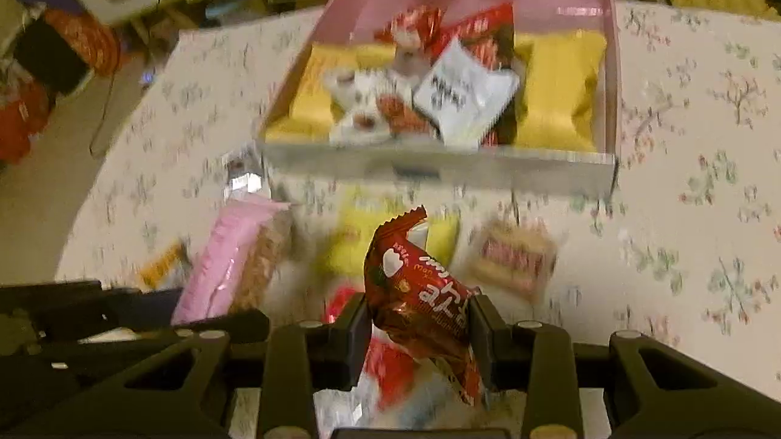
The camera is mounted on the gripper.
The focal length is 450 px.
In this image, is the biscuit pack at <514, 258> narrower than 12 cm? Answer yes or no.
Yes
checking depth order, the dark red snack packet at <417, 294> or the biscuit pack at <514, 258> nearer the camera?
The dark red snack packet sits closer.
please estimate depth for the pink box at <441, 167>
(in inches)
Looks like 11.0 in.
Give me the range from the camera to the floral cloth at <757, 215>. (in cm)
Its depth is about 23.2 cm.
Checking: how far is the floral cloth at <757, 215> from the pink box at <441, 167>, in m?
Straight line: 0.212 m.
